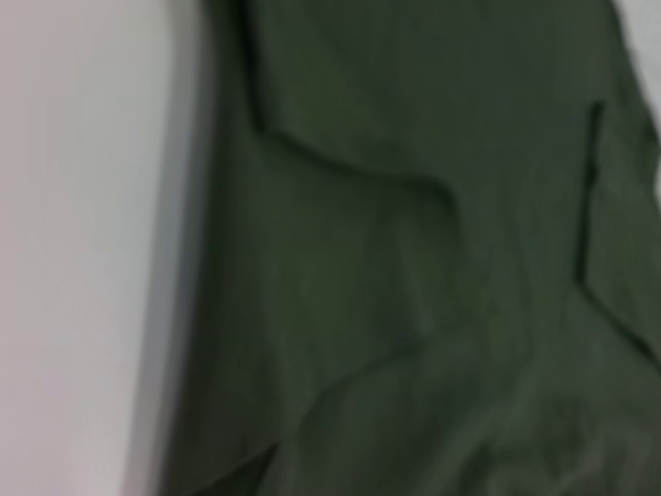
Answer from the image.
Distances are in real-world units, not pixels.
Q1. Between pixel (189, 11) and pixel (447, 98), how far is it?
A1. 6.5 inches

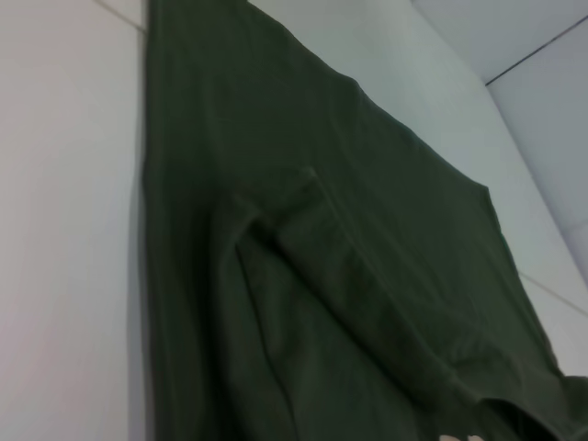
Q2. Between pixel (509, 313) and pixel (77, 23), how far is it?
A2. 17.6 inches

